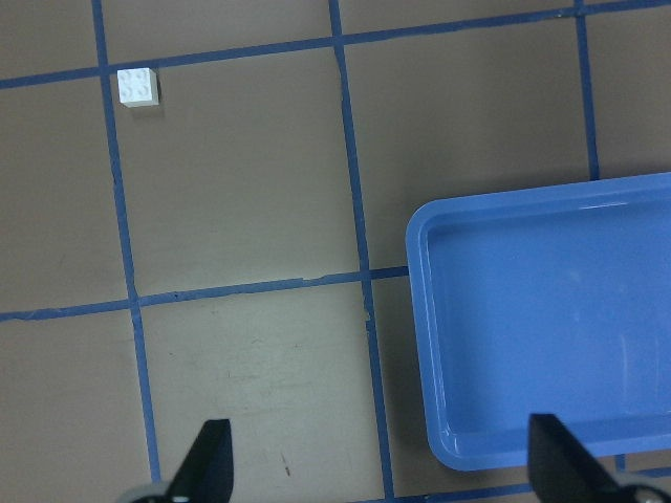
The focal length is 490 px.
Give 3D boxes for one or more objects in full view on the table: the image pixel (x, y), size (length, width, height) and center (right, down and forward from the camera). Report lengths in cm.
- white cube: [137, 87], [3.5, 3.4, 2.2], [-19.6, -16.2, 48.9] cm

